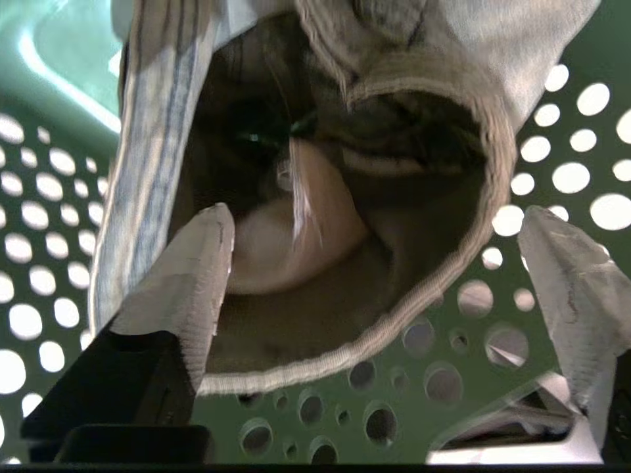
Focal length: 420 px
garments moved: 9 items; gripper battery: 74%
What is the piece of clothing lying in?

The clothing is lying in a green plastic basket with holes in it.

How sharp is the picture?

Somewhat blurry and grainy

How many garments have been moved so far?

9 items have been moved so far.

From the camera's point of view, which is nearer: point column 133, row 255 or point column 502, row 255?

point column 133, row 255

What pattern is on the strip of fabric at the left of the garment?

It has blue and white stripes running along it.

